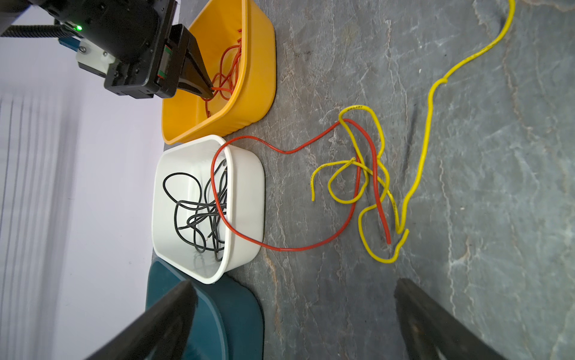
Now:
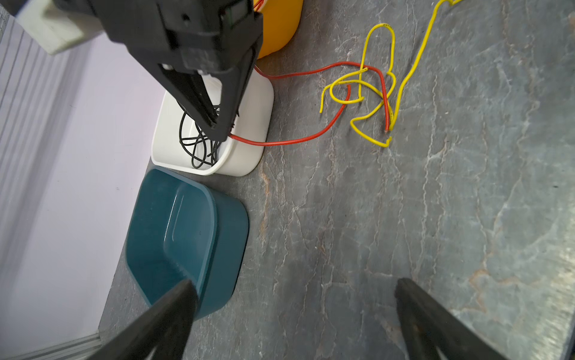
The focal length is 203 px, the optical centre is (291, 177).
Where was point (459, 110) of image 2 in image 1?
[477, 207]
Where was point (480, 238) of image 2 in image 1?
out of view
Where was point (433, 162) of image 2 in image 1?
[457, 269]
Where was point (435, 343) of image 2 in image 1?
on the gripper
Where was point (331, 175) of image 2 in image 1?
[340, 270]
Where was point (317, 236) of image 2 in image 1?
[338, 341]
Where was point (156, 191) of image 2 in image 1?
[164, 276]
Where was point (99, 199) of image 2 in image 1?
[113, 278]
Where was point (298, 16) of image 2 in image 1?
[274, 84]
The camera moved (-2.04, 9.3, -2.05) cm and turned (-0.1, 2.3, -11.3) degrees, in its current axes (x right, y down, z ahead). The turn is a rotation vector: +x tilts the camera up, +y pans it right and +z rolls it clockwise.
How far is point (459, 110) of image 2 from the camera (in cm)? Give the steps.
In image 1: (477, 207)
Lens distortion: small
Corrected for the turn = (477, 207) rotated by (0.1, -2.3, 11.3) degrees = (454, 239)
Shift in y = 239 - 110 = 129 px
Pixels from centre = 239 - 177 = 62 px
Depth = (focal length × move down - pixels from centre × move ahead) / shift = (203 × 9.3 - 62 × (-2.05)) / 129 = (1887.9 - (-127.1)) / 129 = 2015 / 129 = 15.6 cm
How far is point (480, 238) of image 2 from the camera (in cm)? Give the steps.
In image 1: out of view, so can't triangulate
Depth ≈ 14.3 cm
